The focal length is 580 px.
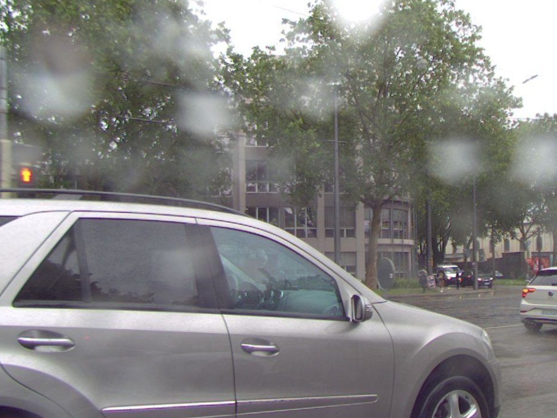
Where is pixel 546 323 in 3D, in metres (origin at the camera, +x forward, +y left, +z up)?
(11.50, -5.43, -2.23)

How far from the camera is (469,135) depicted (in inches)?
1548

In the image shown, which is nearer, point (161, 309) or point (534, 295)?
point (161, 309)

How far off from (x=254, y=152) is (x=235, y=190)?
446 cm

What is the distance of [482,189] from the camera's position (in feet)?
241

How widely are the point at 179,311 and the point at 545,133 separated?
221 ft

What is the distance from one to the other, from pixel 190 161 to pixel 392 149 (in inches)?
634

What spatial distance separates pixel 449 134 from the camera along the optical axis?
141 ft

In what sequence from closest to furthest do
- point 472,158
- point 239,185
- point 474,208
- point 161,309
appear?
1. point 161,309
2. point 472,158
3. point 239,185
4. point 474,208

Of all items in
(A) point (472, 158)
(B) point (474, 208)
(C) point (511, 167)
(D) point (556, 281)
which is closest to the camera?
(D) point (556, 281)

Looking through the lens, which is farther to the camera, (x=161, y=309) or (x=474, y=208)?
(x=474, y=208)

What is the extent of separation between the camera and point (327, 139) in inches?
1527

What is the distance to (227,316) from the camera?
3.06 metres

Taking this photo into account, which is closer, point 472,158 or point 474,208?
point 472,158

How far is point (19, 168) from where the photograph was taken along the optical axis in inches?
338

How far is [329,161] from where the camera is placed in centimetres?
3861

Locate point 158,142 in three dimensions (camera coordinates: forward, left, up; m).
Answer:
(38.48, 7.73, 4.06)

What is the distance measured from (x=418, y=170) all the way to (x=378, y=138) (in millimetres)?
6503

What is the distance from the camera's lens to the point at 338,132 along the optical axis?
39.9 meters

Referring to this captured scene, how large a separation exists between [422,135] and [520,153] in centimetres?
2838

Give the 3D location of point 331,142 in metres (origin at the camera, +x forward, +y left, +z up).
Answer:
(38.98, -3.52, 4.15)

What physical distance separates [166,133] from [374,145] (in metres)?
16.8

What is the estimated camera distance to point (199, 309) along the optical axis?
295 cm
